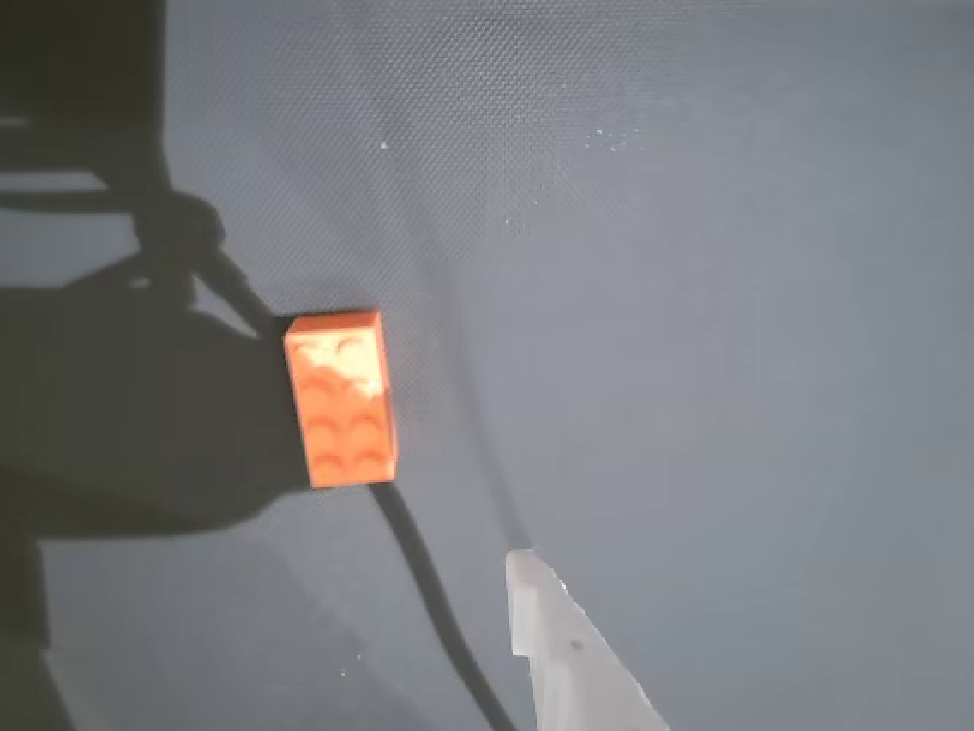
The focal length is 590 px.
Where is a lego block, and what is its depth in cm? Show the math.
Location: (335, 354)
Endpoints: (331, 315), (352, 485)
Span in pixels = sqrt((352 - 331)^2 + (485 - 315)^2) = 171 px
Real span ≈ 3.5 cm
Distance = focal length * real span / span in pixels = 590 * 3.5 / 171 = 12.1 cm
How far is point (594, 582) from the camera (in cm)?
13.9
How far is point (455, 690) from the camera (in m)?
0.15
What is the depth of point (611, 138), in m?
0.11
